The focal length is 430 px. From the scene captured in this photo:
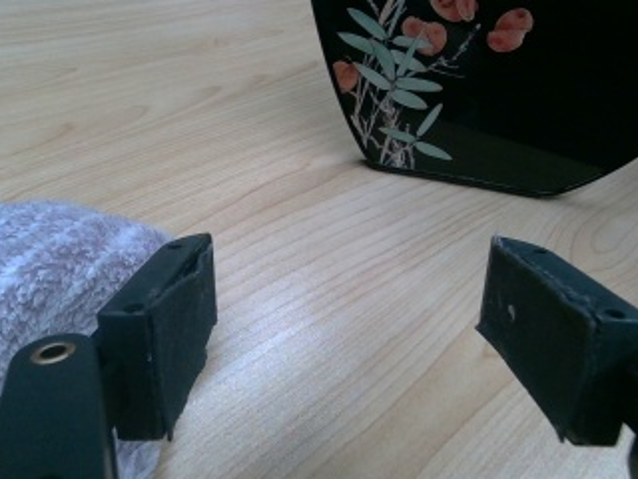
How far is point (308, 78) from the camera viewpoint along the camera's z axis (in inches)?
11.92

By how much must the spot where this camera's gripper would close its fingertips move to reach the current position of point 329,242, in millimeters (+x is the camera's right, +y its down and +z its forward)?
(-2, -6, 82)

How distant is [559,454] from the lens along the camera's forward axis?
0.144m

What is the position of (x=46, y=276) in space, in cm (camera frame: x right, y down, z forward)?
(-6.8, 0.9, 10.5)

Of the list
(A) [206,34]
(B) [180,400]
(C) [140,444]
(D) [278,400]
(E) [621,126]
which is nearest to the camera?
(B) [180,400]

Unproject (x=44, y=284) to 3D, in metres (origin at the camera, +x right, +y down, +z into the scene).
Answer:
(-0.068, 0.011, 0.104)

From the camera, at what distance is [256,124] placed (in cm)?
25.4

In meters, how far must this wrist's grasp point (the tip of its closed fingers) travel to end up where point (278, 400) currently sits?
0.058

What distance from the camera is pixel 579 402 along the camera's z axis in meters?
0.065

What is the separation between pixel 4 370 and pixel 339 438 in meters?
0.094

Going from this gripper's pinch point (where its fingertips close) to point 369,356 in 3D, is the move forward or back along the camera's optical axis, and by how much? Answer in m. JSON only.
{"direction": "forward", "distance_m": 0.045}

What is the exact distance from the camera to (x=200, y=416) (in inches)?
5.34

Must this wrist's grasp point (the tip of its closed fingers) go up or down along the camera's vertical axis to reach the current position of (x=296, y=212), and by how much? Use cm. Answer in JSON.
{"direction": "up", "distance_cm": 2.0}

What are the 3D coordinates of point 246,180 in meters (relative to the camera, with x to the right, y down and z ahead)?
(-0.037, -0.030, 0.218)

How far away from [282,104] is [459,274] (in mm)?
155

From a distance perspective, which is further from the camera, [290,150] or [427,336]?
[290,150]

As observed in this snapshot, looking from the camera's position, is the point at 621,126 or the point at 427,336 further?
the point at 621,126

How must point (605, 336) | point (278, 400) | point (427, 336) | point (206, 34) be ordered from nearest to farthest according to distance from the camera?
point (605, 336)
point (278, 400)
point (427, 336)
point (206, 34)

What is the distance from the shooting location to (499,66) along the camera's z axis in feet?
0.644

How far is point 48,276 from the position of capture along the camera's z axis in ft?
0.347

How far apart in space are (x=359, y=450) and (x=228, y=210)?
0.383 feet

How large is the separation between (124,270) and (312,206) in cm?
10.8

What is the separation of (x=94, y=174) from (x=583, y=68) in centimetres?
22.9

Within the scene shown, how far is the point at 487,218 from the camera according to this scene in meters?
0.224

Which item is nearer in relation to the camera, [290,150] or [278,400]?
[278,400]

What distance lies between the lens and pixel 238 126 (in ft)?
0.819

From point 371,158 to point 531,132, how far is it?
79 millimetres
